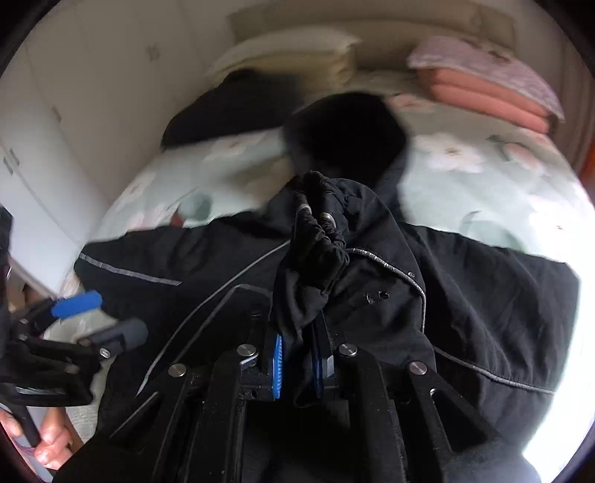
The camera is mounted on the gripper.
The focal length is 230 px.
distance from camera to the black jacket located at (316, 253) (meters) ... 0.096
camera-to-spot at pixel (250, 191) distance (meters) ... 0.377
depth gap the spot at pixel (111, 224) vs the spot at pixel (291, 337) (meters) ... 0.356
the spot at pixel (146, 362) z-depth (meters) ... 0.178
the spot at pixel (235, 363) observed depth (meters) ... 0.063
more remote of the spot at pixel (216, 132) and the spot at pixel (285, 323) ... spot at pixel (216, 132)
